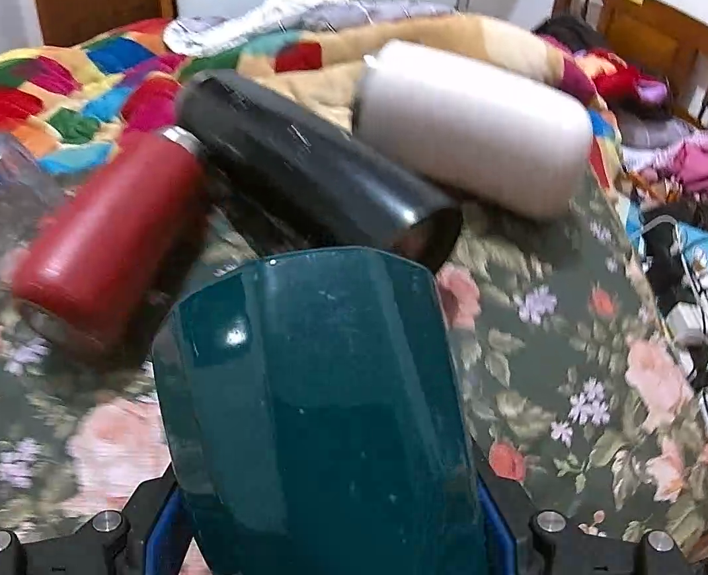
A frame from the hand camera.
pixel of the teal cup = x=322, y=439
the floral cloth at x=560, y=374 depth (from camera) = 0.18 meters.
